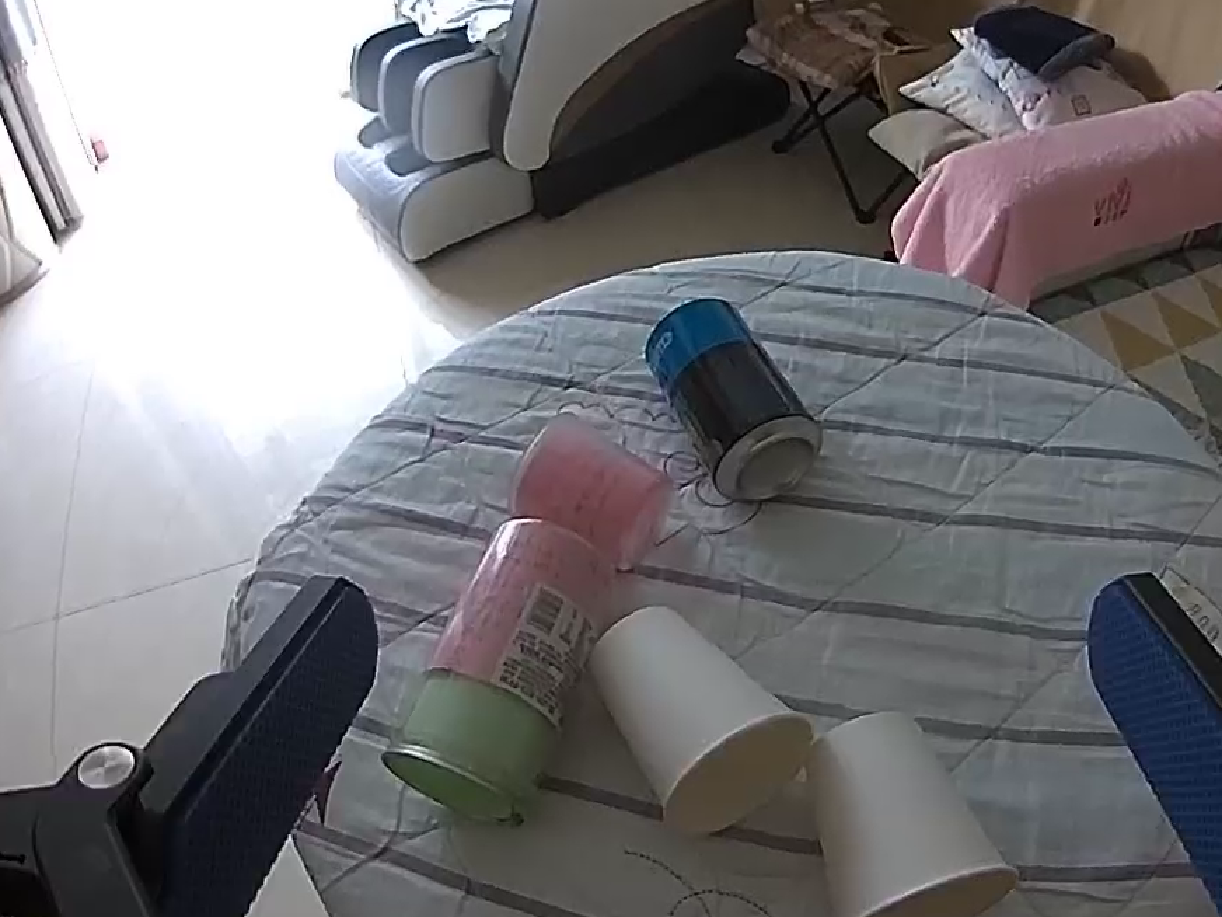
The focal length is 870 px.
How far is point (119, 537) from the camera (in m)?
1.312
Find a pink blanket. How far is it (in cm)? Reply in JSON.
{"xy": [1029, 211], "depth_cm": 103.2}
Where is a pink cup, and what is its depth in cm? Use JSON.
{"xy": [578, 483], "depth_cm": 43.0}
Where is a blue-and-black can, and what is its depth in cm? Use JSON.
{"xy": [757, 438], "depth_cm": 45.2}
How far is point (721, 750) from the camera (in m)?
0.304
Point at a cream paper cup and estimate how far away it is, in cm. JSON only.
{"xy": [711, 735], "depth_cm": 30.7}
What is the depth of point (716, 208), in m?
2.073
